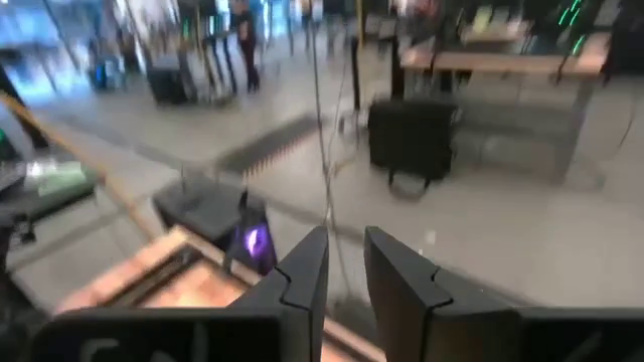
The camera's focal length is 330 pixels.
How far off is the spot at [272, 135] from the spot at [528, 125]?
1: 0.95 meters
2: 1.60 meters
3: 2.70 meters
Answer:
3
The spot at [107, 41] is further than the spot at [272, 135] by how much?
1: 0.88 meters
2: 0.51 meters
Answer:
1
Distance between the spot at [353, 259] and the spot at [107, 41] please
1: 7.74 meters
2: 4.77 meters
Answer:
2
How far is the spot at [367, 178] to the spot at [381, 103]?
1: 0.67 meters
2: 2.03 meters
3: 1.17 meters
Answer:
1
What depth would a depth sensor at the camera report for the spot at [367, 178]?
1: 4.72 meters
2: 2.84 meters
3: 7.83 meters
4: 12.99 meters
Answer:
2
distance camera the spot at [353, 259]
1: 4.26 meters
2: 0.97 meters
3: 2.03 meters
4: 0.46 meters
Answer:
3
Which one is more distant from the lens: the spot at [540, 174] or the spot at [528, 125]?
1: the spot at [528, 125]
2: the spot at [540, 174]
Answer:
1
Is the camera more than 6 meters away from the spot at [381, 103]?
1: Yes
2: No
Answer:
2
